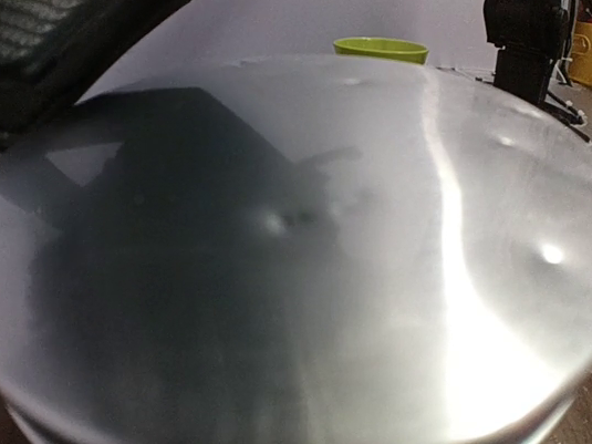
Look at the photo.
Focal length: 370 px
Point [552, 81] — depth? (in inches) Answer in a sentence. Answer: Point [552, 81] is at a depth of 20.3in.
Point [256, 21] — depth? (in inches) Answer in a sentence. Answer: Point [256, 21] is at a depth of 19.2in.
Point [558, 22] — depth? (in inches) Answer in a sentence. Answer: Point [558, 22] is at a depth of 10.3in.
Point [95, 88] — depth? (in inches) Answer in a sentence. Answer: Point [95, 88] is at a depth of 20.1in.
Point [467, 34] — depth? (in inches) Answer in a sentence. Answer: Point [467, 34] is at a depth of 20.6in.
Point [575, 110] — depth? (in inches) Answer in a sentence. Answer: Point [575, 110] is at a depth of 15.0in.
